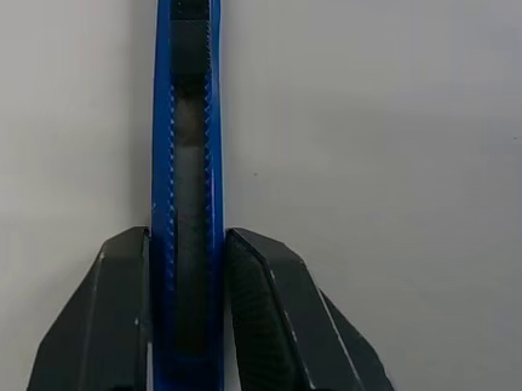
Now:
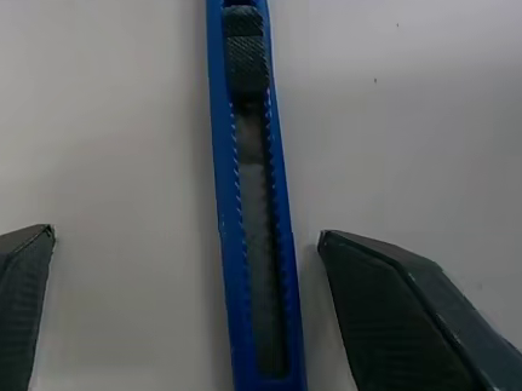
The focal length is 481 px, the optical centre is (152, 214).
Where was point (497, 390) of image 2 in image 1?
on the gripper
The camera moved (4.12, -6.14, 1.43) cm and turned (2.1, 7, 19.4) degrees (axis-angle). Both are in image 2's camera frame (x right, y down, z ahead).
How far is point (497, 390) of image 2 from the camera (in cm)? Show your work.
In image 1: it moves with the camera, so can't triangulate
Estimated depth: about 5.6 cm
